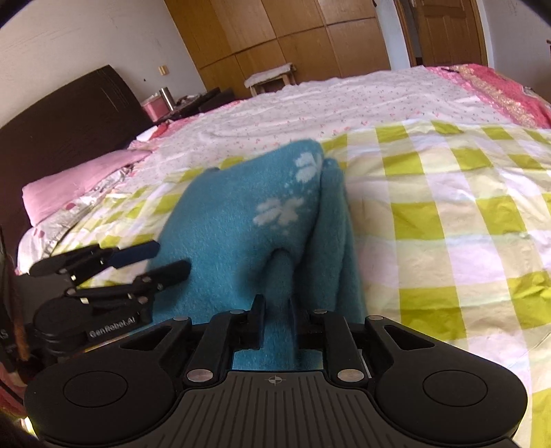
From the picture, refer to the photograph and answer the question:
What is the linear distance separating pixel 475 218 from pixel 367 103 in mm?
444

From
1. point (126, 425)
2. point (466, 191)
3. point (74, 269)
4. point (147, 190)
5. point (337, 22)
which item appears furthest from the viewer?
point (337, 22)

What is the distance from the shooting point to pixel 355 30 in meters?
1.396

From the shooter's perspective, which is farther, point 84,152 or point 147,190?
point 84,152

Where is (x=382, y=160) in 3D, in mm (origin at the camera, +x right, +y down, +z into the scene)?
(150, -110, 329)

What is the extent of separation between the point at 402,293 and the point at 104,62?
1949 millimetres

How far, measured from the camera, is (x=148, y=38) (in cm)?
138.4

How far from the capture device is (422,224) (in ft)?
0.778

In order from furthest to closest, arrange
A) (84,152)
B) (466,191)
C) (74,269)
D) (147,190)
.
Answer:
(84,152)
(147,190)
(466,191)
(74,269)

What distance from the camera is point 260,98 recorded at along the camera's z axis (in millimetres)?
1006

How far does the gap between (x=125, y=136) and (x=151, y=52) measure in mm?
897

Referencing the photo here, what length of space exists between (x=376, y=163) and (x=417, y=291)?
8.04 inches

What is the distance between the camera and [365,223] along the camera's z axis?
260 mm

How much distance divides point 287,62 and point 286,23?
1.148ft

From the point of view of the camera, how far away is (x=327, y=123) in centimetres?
51.7

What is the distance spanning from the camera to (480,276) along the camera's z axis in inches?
6.88

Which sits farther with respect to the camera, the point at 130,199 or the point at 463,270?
the point at 130,199

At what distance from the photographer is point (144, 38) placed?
1.345 meters

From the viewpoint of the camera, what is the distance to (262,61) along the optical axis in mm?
1766

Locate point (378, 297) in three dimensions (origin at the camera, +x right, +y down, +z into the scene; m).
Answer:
(0.085, 0.049, 0.200)

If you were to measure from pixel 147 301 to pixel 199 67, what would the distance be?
2471 millimetres

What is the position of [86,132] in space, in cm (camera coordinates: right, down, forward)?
(-100.7, -56.6, 100.4)
